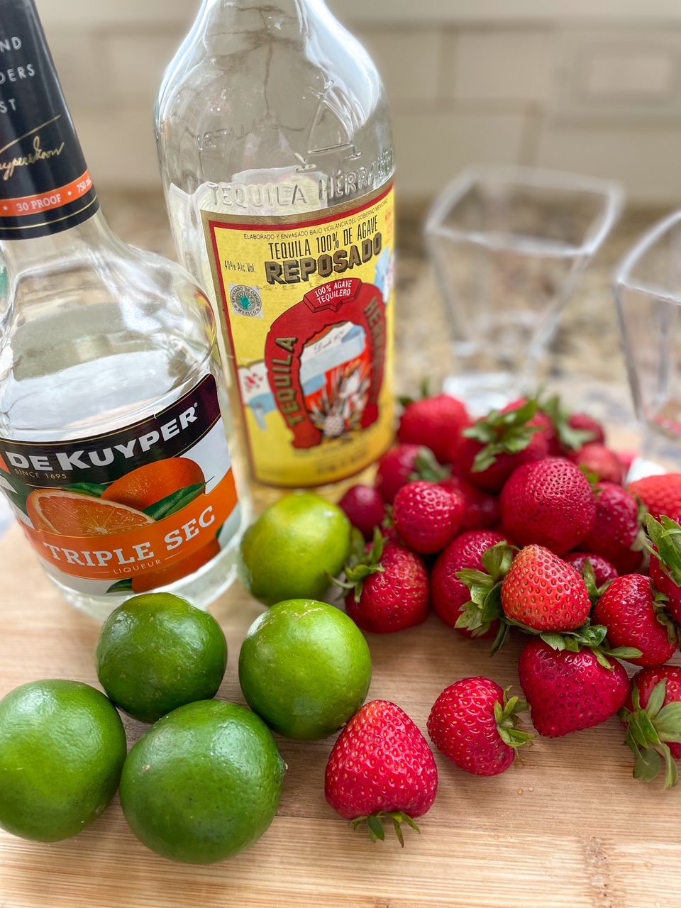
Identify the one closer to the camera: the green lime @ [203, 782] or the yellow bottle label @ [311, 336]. The green lime
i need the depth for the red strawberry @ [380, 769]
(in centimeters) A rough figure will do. 35 cm
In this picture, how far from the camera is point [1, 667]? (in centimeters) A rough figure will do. 42 cm
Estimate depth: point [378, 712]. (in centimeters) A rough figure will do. 37 cm
